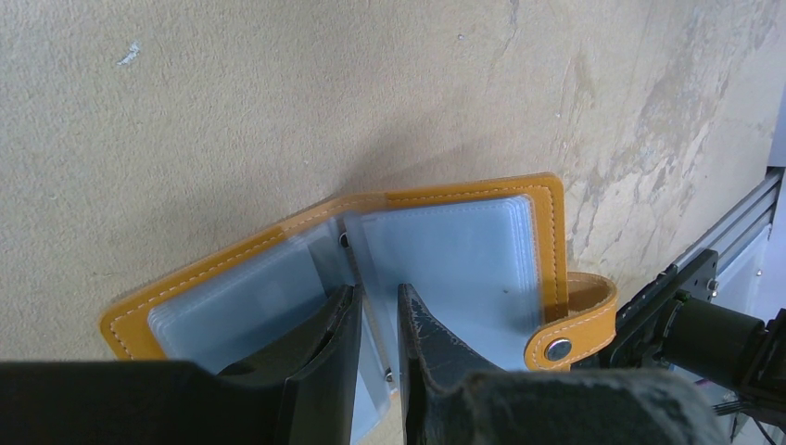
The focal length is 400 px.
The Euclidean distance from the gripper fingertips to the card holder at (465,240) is 38 mm.
